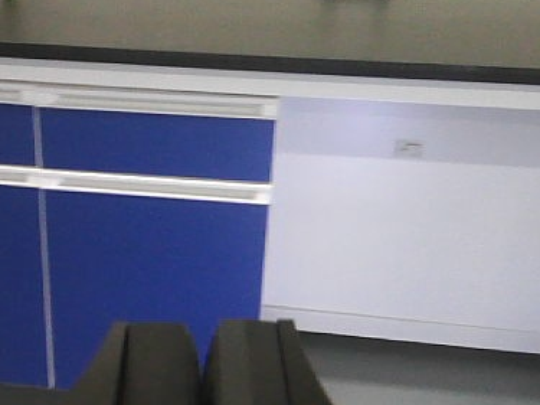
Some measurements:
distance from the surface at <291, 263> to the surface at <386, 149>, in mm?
About 341 millimetres apart.

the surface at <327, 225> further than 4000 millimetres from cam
No

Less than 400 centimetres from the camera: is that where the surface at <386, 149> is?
Yes

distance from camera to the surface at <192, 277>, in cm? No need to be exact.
Around 126 centimetres.

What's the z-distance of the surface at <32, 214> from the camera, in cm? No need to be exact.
I'd estimate 121 centimetres.

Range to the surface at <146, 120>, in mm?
1140 millimetres.

